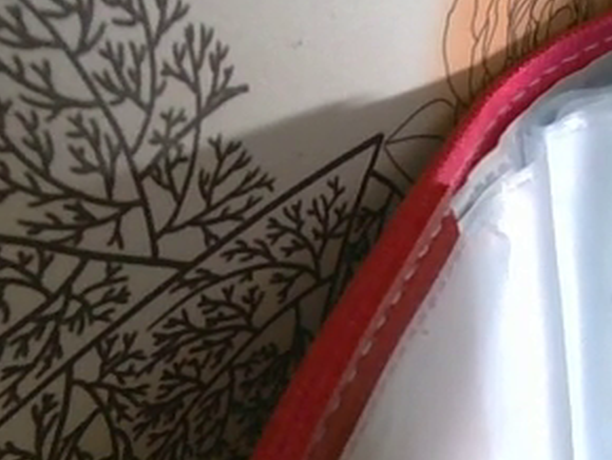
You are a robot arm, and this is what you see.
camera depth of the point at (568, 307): 9.8cm.
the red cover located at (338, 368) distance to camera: 7.0cm.
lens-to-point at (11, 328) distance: 6.2cm.
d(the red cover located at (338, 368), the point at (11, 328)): 2.7cm.
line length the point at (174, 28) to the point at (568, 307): 5.9cm.
